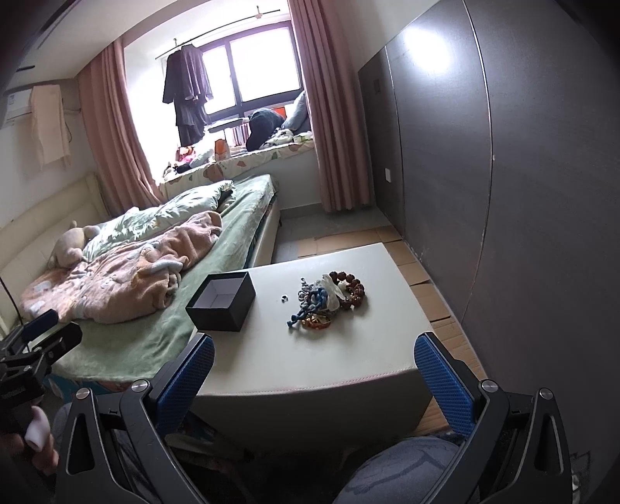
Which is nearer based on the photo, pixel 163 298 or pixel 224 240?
pixel 163 298

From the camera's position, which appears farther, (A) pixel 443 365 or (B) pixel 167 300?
(B) pixel 167 300

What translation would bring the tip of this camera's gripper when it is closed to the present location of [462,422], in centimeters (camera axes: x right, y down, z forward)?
(5.0, 1.7, -7.2)

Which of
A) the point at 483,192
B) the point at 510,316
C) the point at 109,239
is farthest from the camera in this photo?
the point at 109,239

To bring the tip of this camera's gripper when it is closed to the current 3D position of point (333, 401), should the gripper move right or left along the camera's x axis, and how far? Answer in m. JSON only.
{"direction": "right", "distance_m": 0.028}

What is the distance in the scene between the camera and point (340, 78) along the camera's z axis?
1350mm

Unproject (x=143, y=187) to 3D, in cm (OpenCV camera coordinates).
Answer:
(-157.8, -73.7, 170.8)

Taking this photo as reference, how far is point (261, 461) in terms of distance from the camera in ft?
1.568

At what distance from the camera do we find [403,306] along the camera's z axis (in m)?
0.392

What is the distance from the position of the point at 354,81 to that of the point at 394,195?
3.202 feet

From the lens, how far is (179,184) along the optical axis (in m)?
1.845

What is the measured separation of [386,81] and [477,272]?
109.4 centimetres

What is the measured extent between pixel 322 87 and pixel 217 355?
69.81 inches

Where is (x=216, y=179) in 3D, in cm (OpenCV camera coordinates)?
(-83.8, -75.7, 184.3)

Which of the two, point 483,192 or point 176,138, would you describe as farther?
point 176,138

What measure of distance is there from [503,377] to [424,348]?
2.431 feet

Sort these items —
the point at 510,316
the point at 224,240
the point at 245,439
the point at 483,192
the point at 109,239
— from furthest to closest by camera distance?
the point at 109,239, the point at 224,240, the point at 483,192, the point at 510,316, the point at 245,439

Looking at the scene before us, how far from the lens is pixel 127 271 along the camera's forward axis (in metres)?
0.555

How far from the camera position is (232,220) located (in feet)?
3.173

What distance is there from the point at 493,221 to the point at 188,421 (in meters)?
0.902

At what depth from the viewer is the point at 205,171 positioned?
1807 millimetres

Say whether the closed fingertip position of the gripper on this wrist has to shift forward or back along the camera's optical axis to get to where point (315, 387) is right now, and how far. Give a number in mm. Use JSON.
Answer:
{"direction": "forward", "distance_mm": 168}

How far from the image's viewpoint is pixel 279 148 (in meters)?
1.754

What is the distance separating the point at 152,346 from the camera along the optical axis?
0.409 metres

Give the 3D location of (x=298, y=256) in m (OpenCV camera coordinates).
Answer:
(-0.098, -0.070, 1.518)

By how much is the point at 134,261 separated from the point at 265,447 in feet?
2.287

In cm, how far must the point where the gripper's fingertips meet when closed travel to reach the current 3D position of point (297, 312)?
32.1
